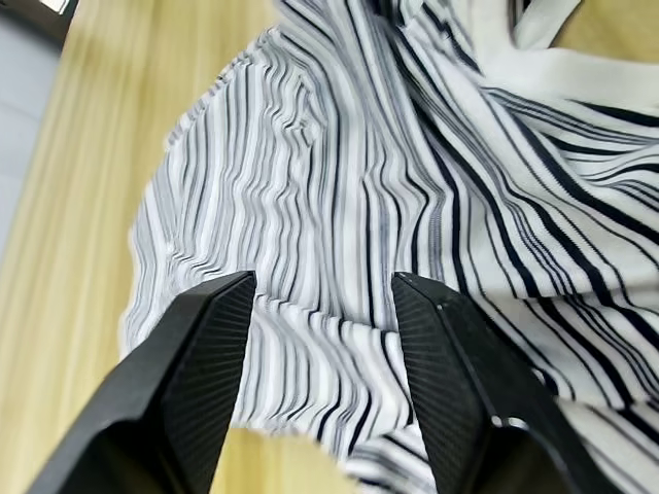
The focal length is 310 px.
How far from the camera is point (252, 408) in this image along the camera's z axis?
18.4 cm

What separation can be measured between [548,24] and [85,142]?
0.693m

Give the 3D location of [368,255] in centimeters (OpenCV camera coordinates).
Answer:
(1.9, -0.5, 16.5)

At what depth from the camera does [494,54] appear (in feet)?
0.495

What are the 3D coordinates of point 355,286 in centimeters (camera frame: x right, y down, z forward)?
(1.3, 1.2, 16.4)

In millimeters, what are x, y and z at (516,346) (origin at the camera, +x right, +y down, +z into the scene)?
(69, 31, 118)

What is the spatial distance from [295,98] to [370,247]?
0.452 feet

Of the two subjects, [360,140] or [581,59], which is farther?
[360,140]

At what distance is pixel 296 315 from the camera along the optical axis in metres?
0.180

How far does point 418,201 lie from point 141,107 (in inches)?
18.32

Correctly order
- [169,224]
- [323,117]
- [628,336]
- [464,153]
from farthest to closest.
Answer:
[169,224] > [323,117] > [464,153] > [628,336]

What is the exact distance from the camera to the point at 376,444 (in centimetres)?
14.0

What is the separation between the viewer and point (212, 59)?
0.352 m

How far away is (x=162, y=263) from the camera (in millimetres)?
290

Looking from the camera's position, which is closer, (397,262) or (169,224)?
(397,262)

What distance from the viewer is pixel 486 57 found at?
153mm

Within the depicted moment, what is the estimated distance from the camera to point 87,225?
0.445 meters

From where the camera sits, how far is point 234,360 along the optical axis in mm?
84

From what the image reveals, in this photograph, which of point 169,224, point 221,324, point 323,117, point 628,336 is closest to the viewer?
point 221,324

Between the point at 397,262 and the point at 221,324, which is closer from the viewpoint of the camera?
the point at 221,324

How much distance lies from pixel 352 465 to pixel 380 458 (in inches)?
0.57

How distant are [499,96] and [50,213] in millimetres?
732

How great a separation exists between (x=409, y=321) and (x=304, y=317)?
9.9 centimetres
